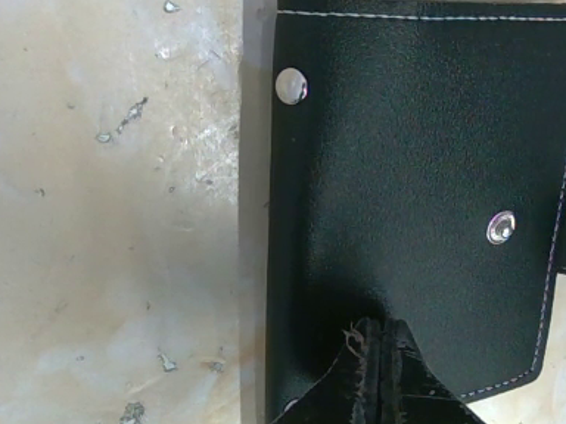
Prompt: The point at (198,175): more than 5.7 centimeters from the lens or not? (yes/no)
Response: yes

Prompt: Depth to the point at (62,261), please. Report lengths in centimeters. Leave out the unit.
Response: 12.5

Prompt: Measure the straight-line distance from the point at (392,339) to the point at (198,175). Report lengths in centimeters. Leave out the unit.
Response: 5.1

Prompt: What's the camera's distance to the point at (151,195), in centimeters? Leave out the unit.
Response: 12.8

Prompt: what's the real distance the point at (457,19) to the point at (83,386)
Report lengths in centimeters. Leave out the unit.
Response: 10.7

